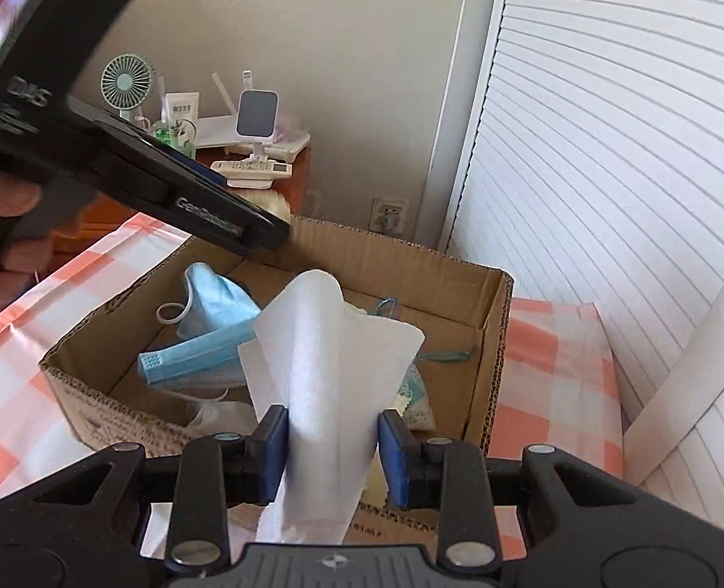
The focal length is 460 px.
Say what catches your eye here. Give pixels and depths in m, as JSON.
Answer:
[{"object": "white tissue", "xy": [329, 357], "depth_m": 0.147}]

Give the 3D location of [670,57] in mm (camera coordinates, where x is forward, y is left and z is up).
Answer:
(341, -310, 236)

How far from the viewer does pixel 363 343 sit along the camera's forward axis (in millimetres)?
156

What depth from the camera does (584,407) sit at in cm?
36.2

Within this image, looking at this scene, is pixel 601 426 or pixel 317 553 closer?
pixel 317 553

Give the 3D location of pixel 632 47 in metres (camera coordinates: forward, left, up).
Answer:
(0.401, -0.306, 0.276)

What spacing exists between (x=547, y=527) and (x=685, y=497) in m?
0.32

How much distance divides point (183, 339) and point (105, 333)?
7.0 cm

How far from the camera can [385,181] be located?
106.4 cm

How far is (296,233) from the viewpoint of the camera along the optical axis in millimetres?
422

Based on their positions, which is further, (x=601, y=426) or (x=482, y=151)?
(x=482, y=151)

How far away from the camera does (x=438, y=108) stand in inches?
37.64

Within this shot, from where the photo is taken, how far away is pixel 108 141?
0.457 ft

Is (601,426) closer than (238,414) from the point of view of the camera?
No

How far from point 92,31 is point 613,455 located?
1.380 feet

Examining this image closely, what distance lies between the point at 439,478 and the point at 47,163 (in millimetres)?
151

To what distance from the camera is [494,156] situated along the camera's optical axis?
0.82 metres

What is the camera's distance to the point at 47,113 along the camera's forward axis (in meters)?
0.12
